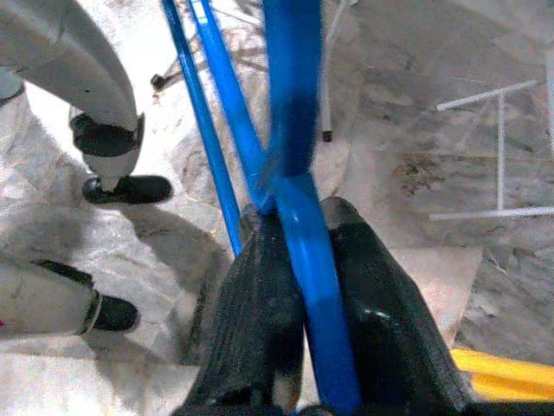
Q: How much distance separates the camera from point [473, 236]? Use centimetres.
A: 100
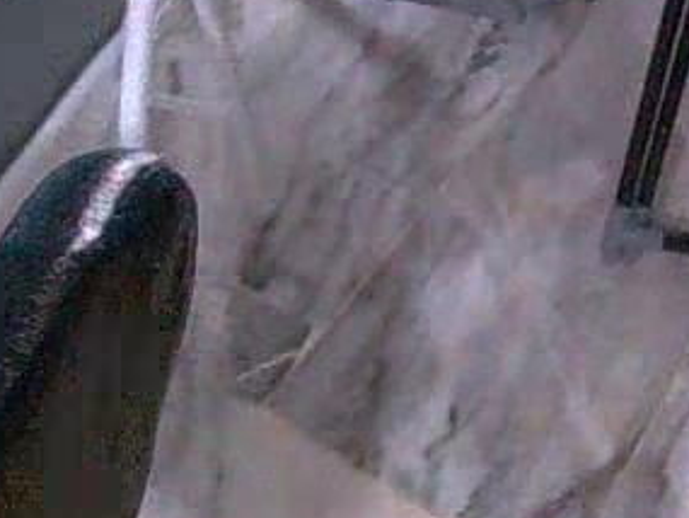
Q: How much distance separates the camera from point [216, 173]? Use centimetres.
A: 105
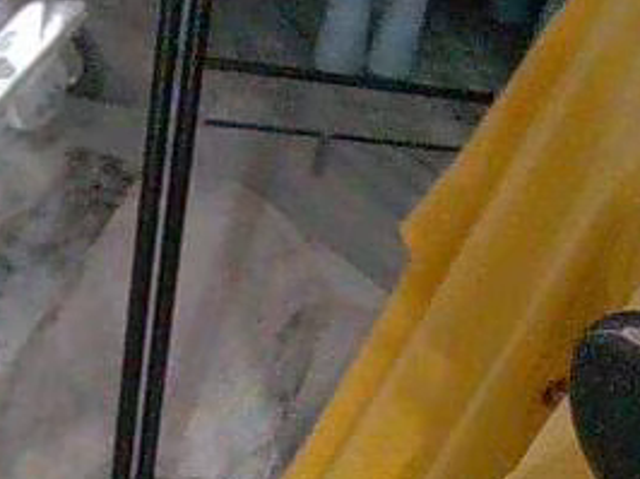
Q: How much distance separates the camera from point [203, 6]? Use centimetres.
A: 71
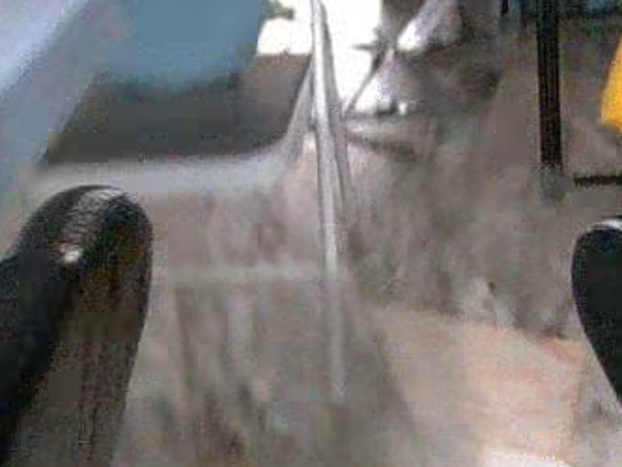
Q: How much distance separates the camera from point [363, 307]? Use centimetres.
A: 123
